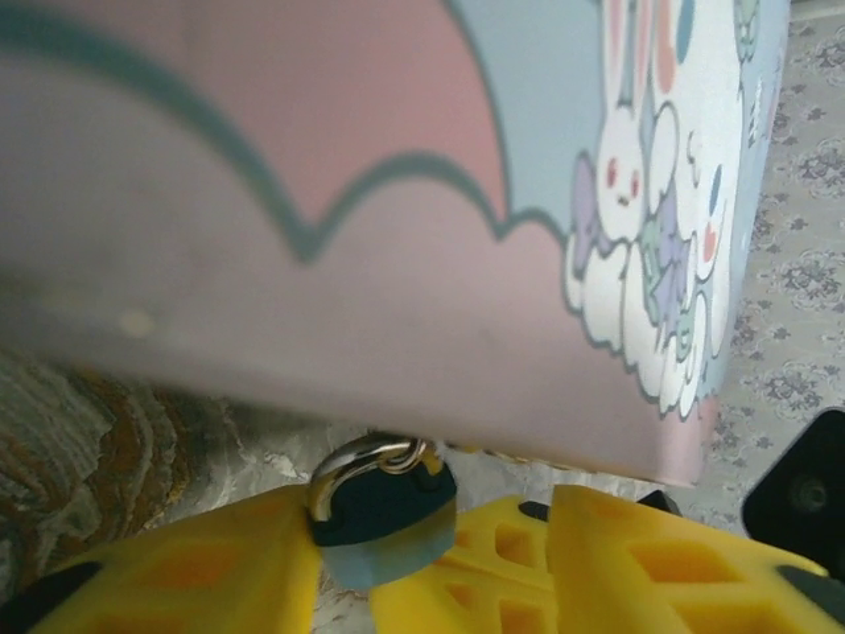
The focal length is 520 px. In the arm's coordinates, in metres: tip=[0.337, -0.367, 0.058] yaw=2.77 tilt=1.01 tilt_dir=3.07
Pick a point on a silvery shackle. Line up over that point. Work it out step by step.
Silvery shackle: pixel (353, 466)
Going straight down, the gripper lands at: (419, 506)
Gap right in the picture ≈ -0.012 m
Gap up in the picture ≈ 0.011 m
Picture right, in the arm's axes = (cos(yaw), sin(yaw)) = (cos(2.77), sin(2.77)) = (-0.932, 0.363)
Picture up, in the arm's axes = (-sin(yaw), cos(yaw)) = (-0.363, -0.932)
Move = gap right × picture right + gap up × picture up = -0.012 × (-0.932, 0.363) + 0.011 × (-0.363, -0.932) = (0.007, -0.015) m
New position = tip + move = (0.337, -0.367) + (0.007, -0.015) = (0.344, -0.382) m
Length of the move = √(0.007² + (-0.015)²) = 0.017 m
Lined up before moving (within 0.02 m)? 0.017 < 0.02, so yes
